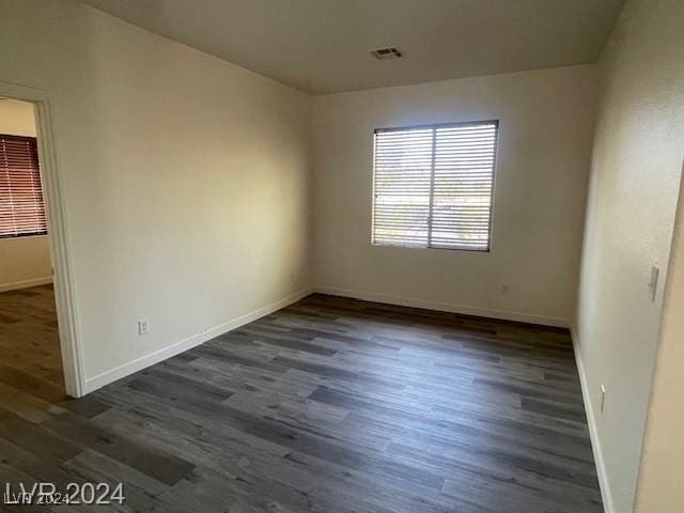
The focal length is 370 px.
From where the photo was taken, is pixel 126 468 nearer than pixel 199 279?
Yes

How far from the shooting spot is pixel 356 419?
2492 mm

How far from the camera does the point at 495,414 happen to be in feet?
8.39

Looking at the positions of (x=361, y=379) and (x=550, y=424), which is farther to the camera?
(x=361, y=379)

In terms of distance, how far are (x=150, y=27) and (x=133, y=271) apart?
6.45ft

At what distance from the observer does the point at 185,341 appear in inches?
142

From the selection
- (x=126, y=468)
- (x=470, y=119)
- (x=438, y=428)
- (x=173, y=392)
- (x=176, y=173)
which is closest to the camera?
(x=126, y=468)

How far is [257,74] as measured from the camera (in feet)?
13.5

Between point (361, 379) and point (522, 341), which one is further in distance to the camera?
point (522, 341)

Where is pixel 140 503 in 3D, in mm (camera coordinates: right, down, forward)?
(-974, 1196, 1799)

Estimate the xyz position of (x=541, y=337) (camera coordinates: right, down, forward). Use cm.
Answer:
(211, 86, 394)

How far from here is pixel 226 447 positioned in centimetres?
221

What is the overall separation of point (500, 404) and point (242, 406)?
1847 mm

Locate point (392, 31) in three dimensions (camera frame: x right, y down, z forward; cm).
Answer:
(40, -179, 296)

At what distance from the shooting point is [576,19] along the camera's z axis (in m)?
2.75

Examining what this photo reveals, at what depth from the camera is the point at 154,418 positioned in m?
2.49

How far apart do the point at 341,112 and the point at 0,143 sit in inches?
207

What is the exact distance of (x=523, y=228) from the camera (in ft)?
13.9

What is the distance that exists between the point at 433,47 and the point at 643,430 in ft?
10.4

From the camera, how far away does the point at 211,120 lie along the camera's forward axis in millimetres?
3627

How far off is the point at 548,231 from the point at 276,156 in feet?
10.8

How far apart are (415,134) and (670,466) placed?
4.07m

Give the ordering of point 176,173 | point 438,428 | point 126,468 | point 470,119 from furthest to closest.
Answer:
point 470,119 > point 176,173 > point 438,428 > point 126,468
